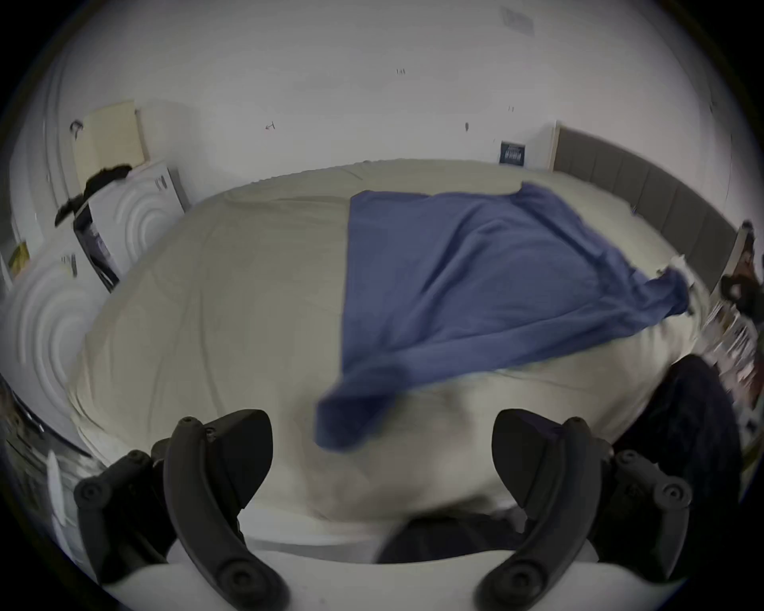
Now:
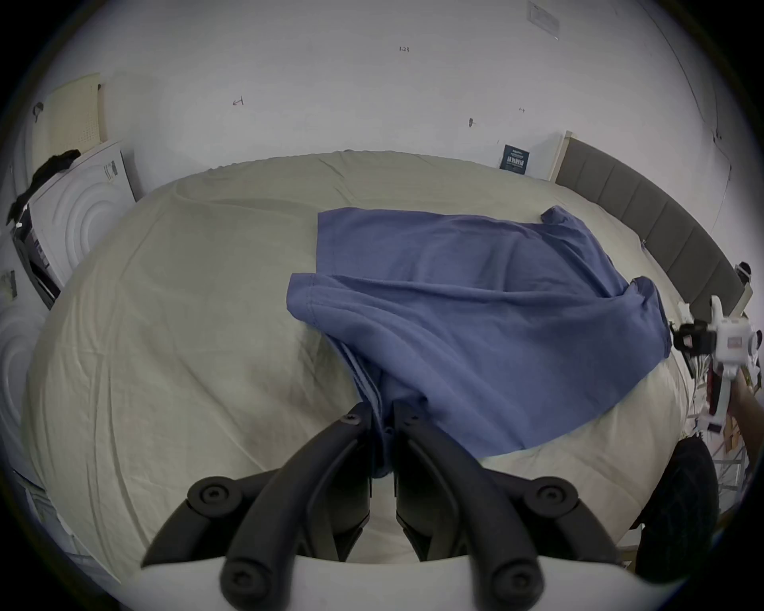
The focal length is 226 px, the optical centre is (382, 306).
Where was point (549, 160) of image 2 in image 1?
[545, 151]
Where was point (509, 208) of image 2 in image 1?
[492, 189]
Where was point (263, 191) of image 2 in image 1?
[306, 192]
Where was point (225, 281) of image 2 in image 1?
[295, 236]
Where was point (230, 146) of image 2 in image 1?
[265, 162]
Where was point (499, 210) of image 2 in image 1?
[481, 191]
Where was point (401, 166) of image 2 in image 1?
[408, 169]
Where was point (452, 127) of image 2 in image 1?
[451, 132]
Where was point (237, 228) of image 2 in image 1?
[295, 213]
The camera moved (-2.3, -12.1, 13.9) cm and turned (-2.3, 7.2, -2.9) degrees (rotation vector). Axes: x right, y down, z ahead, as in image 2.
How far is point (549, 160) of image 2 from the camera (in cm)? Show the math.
Match in image 1: (545, 151)
Lens distortion: too large to triangulate
Depth by eye ≈ 87.7 cm
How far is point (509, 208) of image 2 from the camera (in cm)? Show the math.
Match in image 1: (492, 189)
Lens distortion: too large to triangulate
Depth by eye ≈ 42.1 cm
